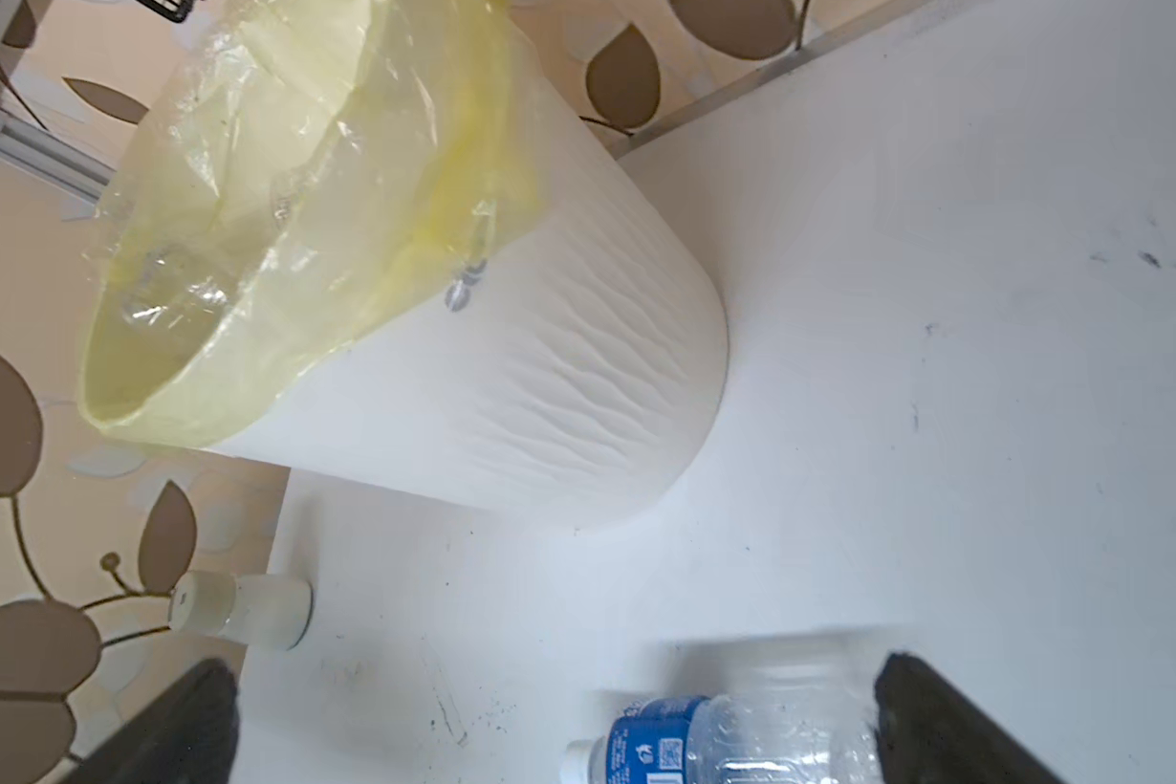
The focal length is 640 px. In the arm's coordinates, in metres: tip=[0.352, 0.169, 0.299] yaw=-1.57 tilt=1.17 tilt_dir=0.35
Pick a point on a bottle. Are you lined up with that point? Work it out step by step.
Bottle: at (742, 777)
Where the gripper would land if lowered vertically: (965, 744)
Error right in the image: about -0.089 m
Error up in the image: about -0.011 m
Image right, in the arm's axes = (cos(yaw), sin(yaw)) = (cos(-1.57), sin(-1.57)) = (0.001, -1.000)
Image up, in the arm's axes = (-sin(yaw), cos(yaw)) = (1.000, 0.001)
Move = error right * image right + error up * image up = -0.089 * (0.001, -1.000) + (-0.011) * (1.000, 0.001) = (-0.011, 0.089) m
Target = tip + move = (0.352, 0.169) + (-0.011, 0.089) = (0.341, 0.258) m
Distance to move = sqrt((-0.011)^2 + 0.089^2) = 0.090 m
Lined up (within 0.02 m)? 0.090 >= 0.02, so no
